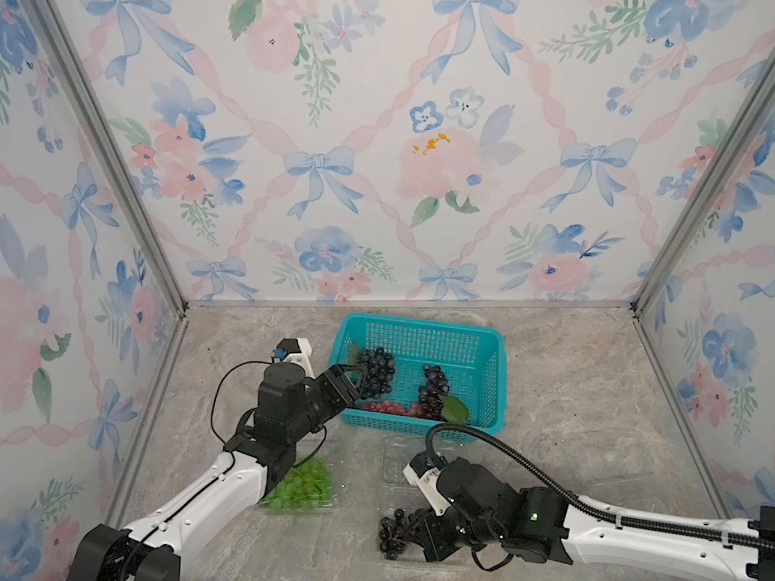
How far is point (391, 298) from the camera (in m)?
1.251
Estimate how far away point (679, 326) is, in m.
1.112
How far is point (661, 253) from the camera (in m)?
1.137
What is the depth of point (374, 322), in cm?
107.1
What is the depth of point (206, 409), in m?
1.035
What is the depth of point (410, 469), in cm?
73.7
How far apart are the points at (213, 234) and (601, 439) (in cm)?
96.0
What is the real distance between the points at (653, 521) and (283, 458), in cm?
43.5
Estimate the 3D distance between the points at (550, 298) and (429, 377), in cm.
44.6
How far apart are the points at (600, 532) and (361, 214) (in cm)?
79.4
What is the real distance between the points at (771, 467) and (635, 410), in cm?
24.7
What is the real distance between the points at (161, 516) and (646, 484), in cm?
86.5
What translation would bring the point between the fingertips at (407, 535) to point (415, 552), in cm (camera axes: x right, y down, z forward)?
1.9, 6.0, 7.8
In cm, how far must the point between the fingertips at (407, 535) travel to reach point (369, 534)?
11.7
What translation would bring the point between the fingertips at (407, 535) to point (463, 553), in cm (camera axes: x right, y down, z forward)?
10.4, 6.2, 7.9
